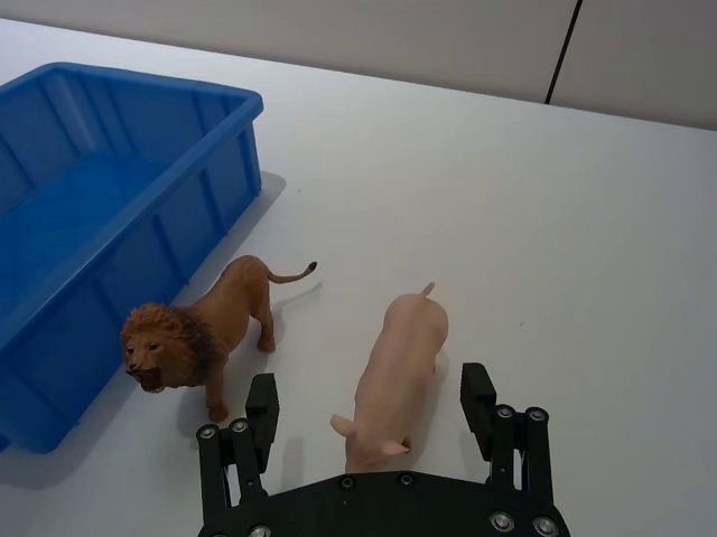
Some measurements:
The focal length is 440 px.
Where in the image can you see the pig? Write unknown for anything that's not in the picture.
column 406, row 346
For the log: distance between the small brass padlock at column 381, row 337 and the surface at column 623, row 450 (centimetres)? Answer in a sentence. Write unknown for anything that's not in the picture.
unknown
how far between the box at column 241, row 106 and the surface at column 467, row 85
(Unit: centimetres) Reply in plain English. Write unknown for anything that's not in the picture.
Straight-line distance, the box at column 241, row 106 to the surface at column 467, row 85: 27.7 cm.
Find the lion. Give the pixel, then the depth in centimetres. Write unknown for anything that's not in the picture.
column 219, row 324, 19.0 cm
